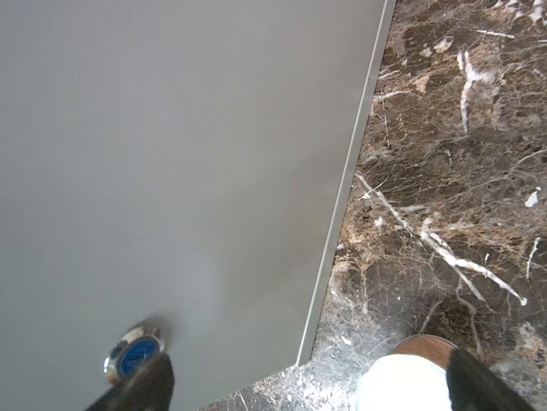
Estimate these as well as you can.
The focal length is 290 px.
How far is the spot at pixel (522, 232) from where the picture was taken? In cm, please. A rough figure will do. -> 18
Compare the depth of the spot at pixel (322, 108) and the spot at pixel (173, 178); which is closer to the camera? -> spot at pixel (173, 178)
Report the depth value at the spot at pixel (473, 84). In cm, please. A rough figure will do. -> 22
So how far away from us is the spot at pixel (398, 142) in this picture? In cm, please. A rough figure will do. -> 25
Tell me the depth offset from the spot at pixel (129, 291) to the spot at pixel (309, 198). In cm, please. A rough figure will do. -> 10
